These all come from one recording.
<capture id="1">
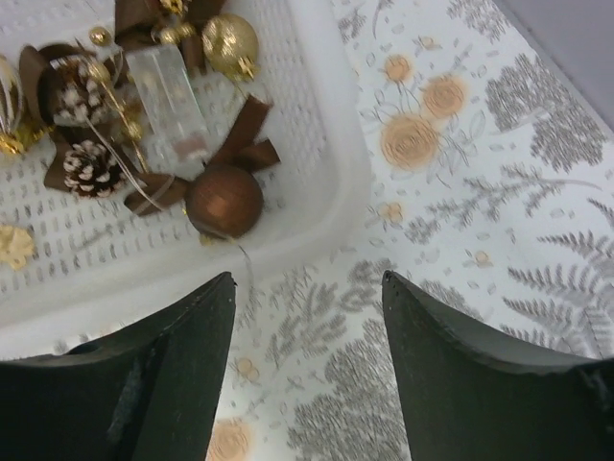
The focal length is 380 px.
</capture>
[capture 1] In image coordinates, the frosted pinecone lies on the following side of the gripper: left.
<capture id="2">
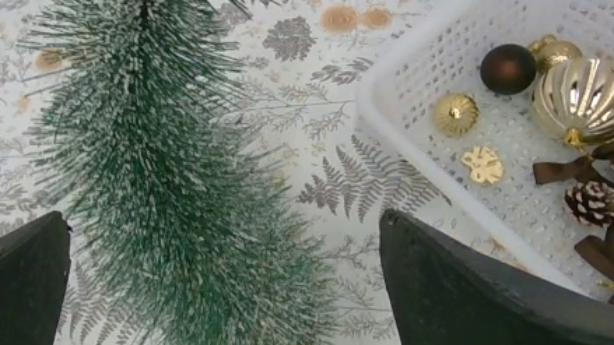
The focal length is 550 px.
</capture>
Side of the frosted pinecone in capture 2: right.
